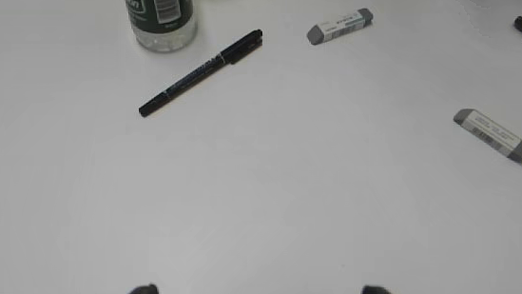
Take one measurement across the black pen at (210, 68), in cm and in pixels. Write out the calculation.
Actual span ≈ 13.7 cm
Opposite edges: (142, 115), (261, 35)
Span in the image = sqrt((261 - 142)^2 + (115 - 35)^2) = 143 px
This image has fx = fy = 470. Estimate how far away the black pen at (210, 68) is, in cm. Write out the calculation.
Depth = focal length * actual span / span in the image = 470 * 13.7 / 143 = 45.0 cm
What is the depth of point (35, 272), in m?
0.346
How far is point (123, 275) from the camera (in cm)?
34.5
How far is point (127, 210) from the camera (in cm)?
37.0
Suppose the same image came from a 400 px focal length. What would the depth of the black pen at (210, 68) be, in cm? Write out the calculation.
Depth = focal length * actual span / span in the image = 400 * 13.7 / 143 = 38.3 cm
